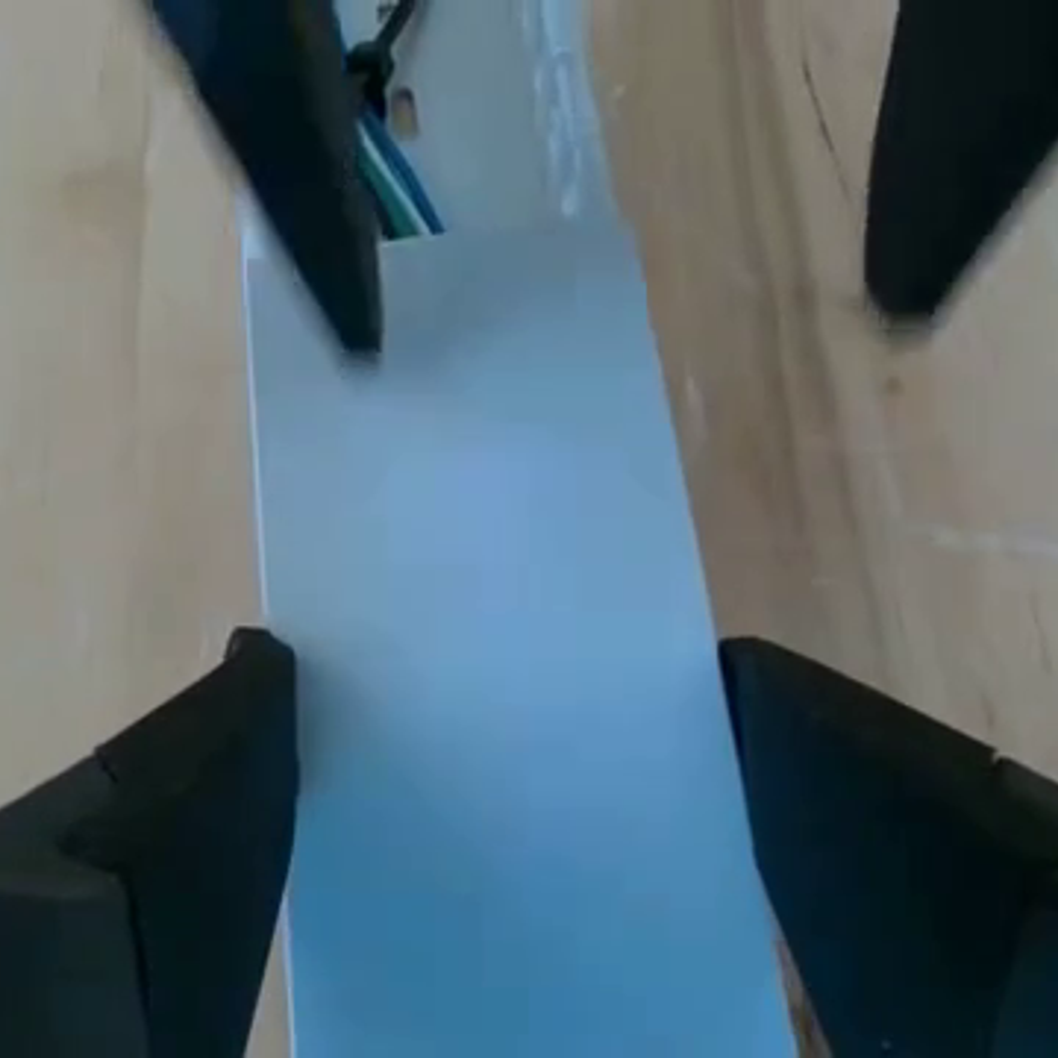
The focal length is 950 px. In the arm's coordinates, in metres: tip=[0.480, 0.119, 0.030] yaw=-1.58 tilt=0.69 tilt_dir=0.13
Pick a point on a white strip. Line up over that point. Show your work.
White strip: at (480, 530)
Going straight down, the gripper lands at: (524, 691)
Offset right in the picture ≈ -0.004 m
Offset up in the picture ≈ 0.017 m
Picture right, in the arm's axes = (cos(yaw), sin(yaw)) = (cos(-1.58), sin(-1.58)) = (-0.009, -1.000)
Picture up, in the arm's axes = (-sin(yaw), cos(yaw)) = (1.000, -0.009)
Move = offset right × picture right + offset up × picture up = -0.004 × (-0.009, -1.000) + 0.017 × (1.000, -0.009) = (0.017, 0.004) m
Target = tip + move = (0.480, 0.119) + (0.017, 0.004) = (0.497, 0.123) m
Distance to move = √(0.017² + 0.004²) = 0.017 m
Lined up before the move (within 0.02 m)? 0.017 < 0.02, so yes
